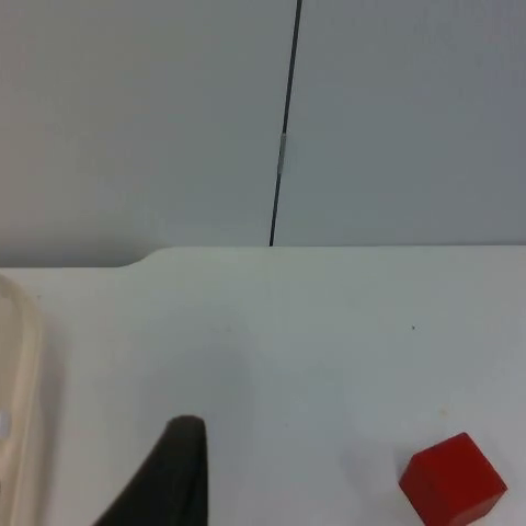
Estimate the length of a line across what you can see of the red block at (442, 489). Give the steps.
Real size ≈ 6.6 cm
Opposite edges: (414, 508), (487, 460)
Size in the image = √((487 − 414)² + (508 − 460)²) = 87 px
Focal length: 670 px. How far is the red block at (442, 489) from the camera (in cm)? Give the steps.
Depth = focal length × real size / size in the image = 670 × 6.6 / 87 = 50.8 cm
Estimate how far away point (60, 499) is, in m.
0.50
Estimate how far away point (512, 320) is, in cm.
64.7
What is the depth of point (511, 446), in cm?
55.2
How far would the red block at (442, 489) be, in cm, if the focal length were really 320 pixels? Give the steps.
Depth = focal length × real size / size in the image = 320 × 6.6 / 87 = 24.3 cm
